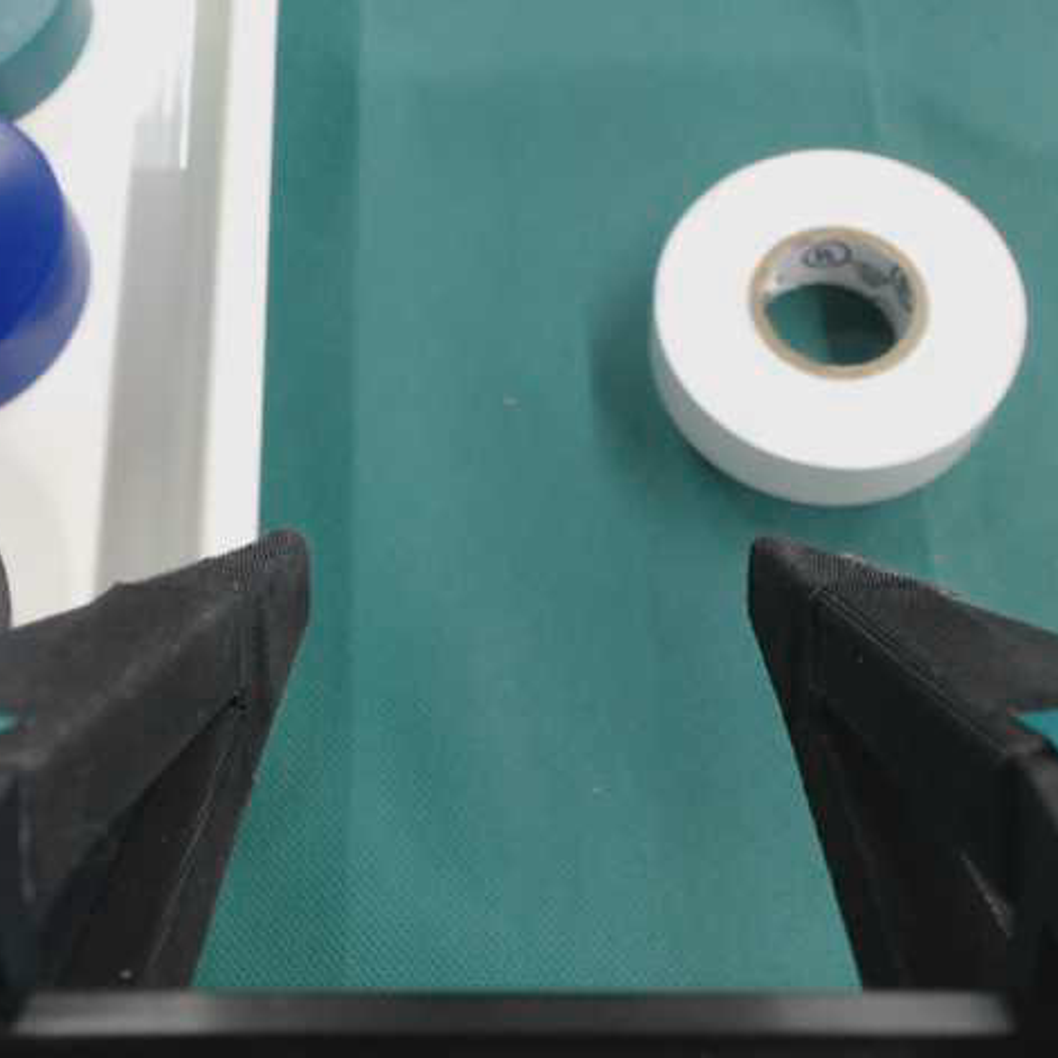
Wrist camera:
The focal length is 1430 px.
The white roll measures 7.5 cm across.
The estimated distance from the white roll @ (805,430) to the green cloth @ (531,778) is 8.7 cm.
